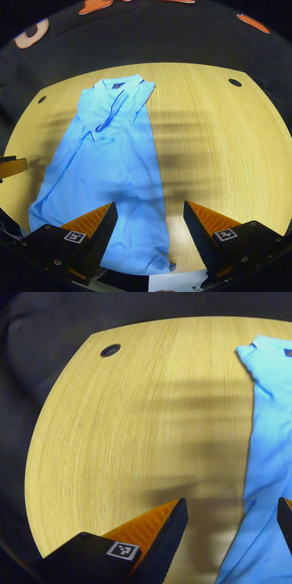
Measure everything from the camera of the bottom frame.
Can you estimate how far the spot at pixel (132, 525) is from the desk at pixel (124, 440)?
18.8 centimetres
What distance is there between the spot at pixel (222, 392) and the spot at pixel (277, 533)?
25.6 centimetres
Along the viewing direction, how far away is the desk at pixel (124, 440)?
29.4 centimetres
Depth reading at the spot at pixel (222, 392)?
27.2 centimetres
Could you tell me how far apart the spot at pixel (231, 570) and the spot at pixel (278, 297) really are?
66.3 centimetres
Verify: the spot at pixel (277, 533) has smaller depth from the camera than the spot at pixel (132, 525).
nope
